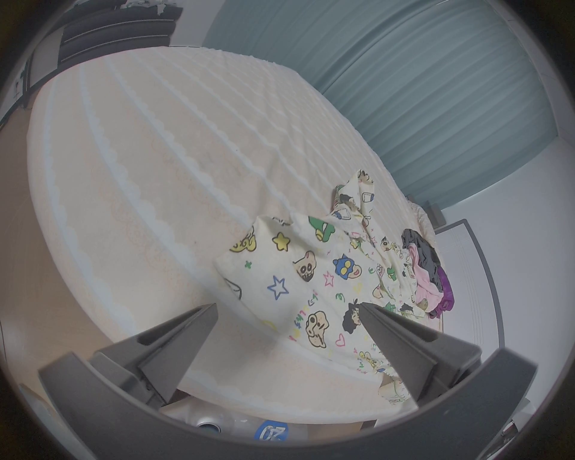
<question>Is pixel (267, 105) less than 20 inches away from where the picture was taken?</question>
<answer>yes</answer>
<question>Along the viewing direction, how far away is pixel (238, 251)?</question>
<answer>roughly 6.2 inches</answer>
<question>Tell me the distance from the viewpoint to pixel (361, 126).</question>
<answer>roughly 46.3 inches</answer>
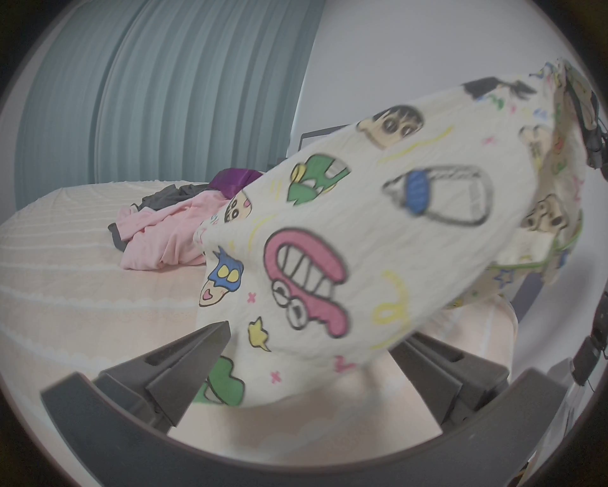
<question>Is pixel (254, 137) less than 20 inches away from where the picture was taken?</question>
<answer>no</answer>
<question>Along the viewing direction, how far away is pixel (168, 301)?</question>
<answer>roughly 6.1 inches</answer>
<question>Tell me the distance from the viewpoint to pixel (165, 311).</question>
<answer>roughly 5.6 inches</answer>
